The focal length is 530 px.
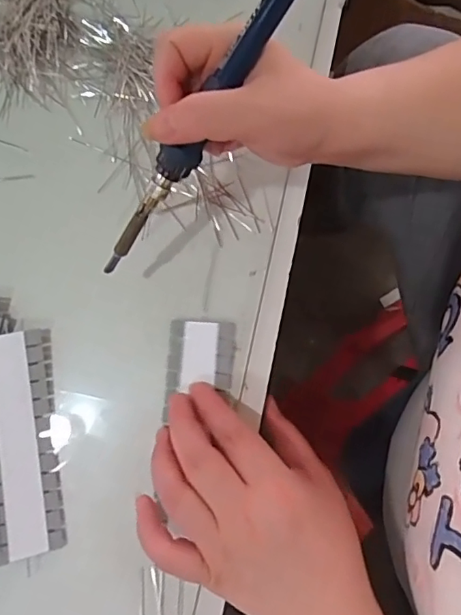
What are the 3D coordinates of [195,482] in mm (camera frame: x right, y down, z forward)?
(-18, 90, 293)

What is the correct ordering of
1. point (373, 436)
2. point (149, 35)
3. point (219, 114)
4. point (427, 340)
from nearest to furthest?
1. point (219, 114)
2. point (149, 35)
3. point (427, 340)
4. point (373, 436)

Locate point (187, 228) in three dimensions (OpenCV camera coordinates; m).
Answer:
(-0.029, -0.055, 0.353)

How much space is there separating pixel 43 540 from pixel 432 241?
352mm

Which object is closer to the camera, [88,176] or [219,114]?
[219,114]

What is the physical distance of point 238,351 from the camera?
1.127ft

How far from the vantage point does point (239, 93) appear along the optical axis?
0.792ft

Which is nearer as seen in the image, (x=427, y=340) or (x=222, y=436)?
(x=222, y=436)

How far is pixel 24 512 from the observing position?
32.7 cm

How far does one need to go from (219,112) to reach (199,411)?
0.172 meters

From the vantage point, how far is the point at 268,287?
1.153ft

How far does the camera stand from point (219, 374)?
340mm

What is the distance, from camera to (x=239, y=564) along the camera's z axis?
28.8 centimetres

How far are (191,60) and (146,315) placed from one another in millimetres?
166

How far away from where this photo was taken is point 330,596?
29.0 cm

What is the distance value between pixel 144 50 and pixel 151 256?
0.507 ft

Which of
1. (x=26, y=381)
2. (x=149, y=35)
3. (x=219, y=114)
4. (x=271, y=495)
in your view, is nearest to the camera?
(x=219, y=114)

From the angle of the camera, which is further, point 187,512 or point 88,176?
point 88,176

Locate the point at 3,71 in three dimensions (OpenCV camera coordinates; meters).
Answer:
(-0.163, -0.171, 0.367)

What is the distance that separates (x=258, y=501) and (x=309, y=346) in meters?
0.877

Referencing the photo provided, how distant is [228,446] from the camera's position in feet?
1.005

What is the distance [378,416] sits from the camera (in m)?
0.591

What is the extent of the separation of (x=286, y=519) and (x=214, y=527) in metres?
0.038
